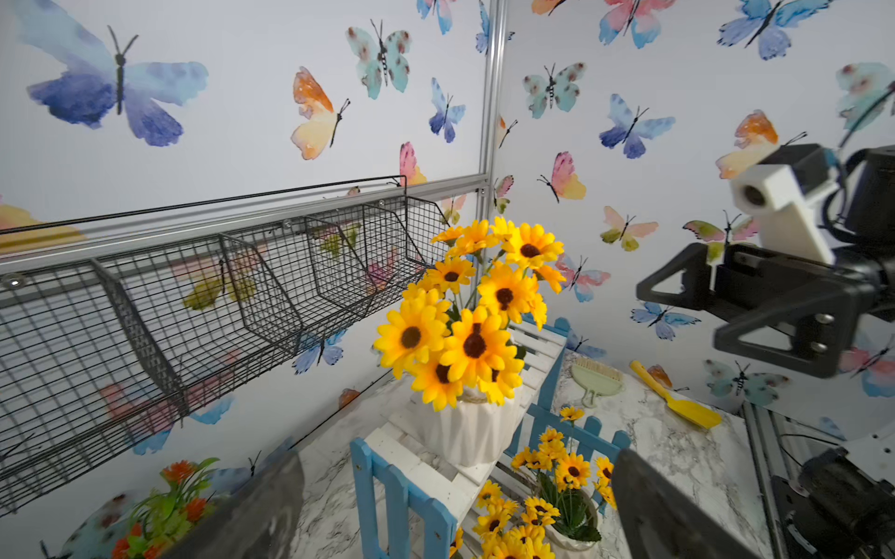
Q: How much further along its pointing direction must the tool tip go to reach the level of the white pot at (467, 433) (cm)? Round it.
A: 11
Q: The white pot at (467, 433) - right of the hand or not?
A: yes
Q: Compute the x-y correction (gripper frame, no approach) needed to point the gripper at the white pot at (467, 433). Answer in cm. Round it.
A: 1 right / 12 down
